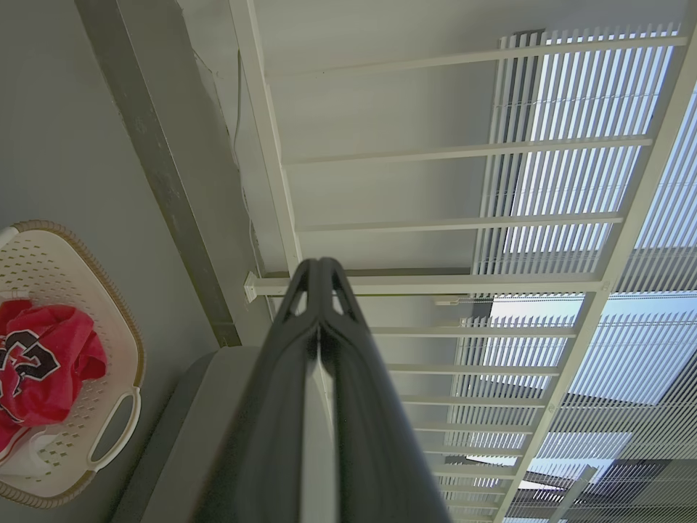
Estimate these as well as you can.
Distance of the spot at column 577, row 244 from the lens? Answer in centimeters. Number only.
101.5

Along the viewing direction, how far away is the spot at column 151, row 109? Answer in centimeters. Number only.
60.8

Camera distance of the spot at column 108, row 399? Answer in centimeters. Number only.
44.2

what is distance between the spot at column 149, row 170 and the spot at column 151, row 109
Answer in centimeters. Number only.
12.8

